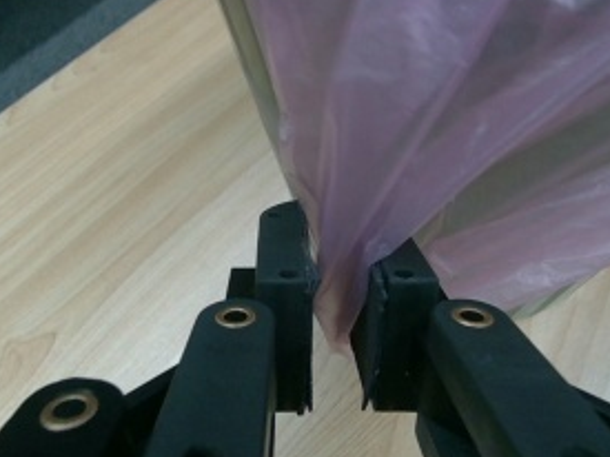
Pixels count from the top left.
(1) camera to the surface at (x=92, y=16) distance pls
Solution: 1542 mm.
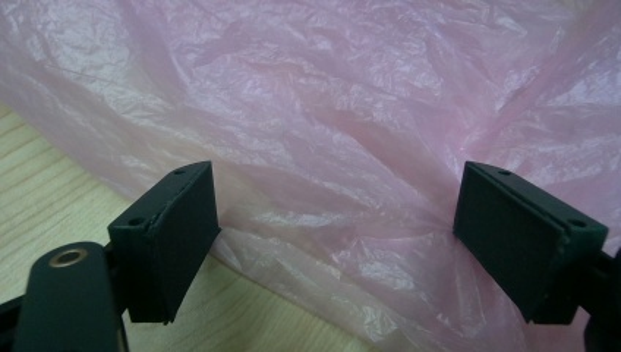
(2) camera to the surface at (x=98, y=239) distance pls
Solution: 102 mm.
